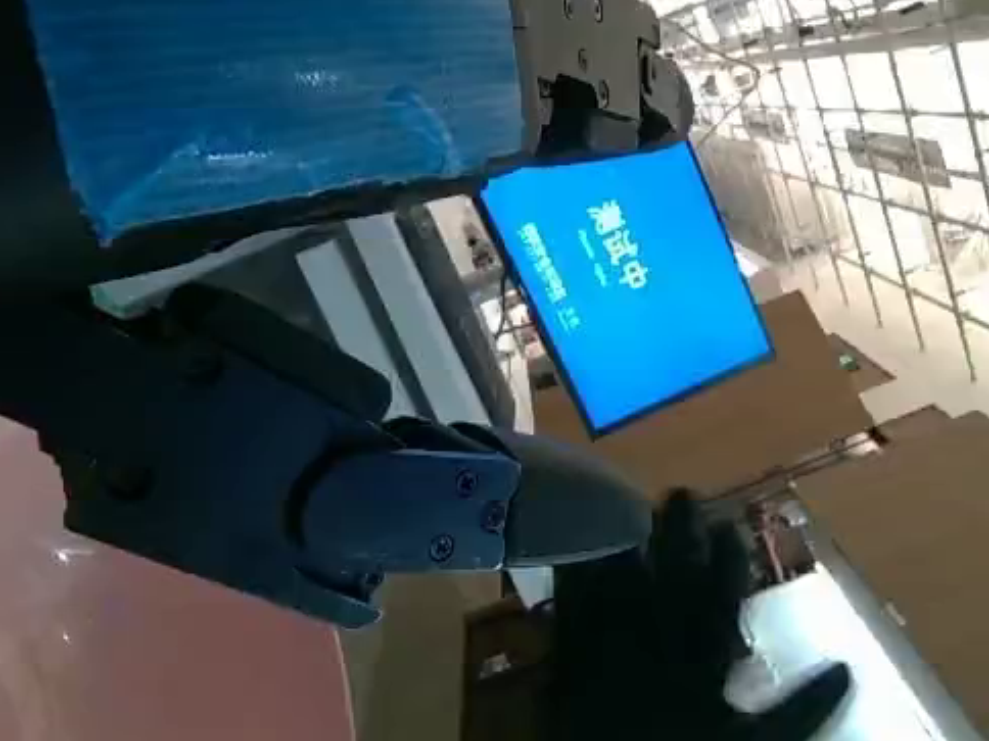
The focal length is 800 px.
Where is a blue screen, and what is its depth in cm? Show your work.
Position in the image: (624, 276)
Edges: (536, 311), (723, 224)
Apparent span = sqrt((723 - 536)^2 + (311 - 224)^2) = 206 px
Actual span ≈ 33.5 cm
Depth = focal length * actual span / apparent span = 800 * 33.5 / 206 = 130.1 cm
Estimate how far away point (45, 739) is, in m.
0.27
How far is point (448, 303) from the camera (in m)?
1.19
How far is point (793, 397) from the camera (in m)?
3.16
